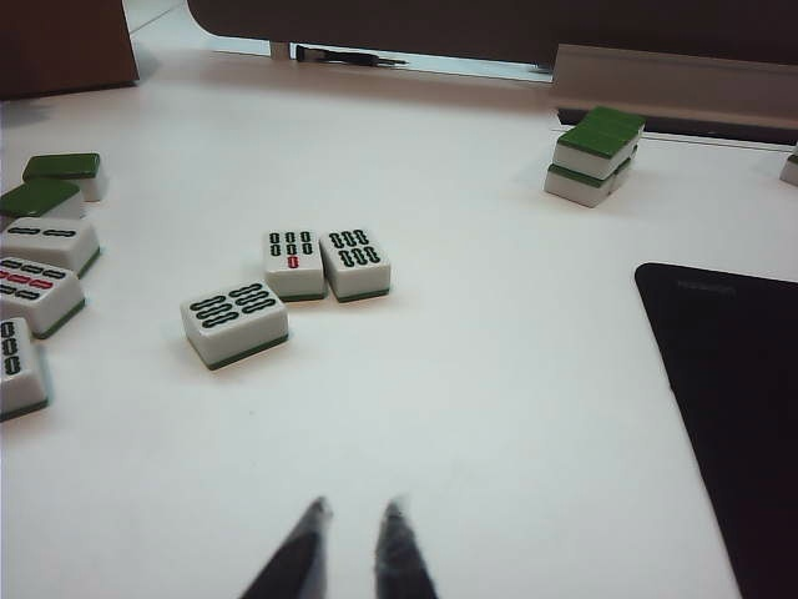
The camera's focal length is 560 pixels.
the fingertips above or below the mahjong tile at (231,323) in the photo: below
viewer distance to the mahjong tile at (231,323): 0.27 meters
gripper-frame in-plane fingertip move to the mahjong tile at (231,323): left: 0.08 meters, then down: 0.06 meters
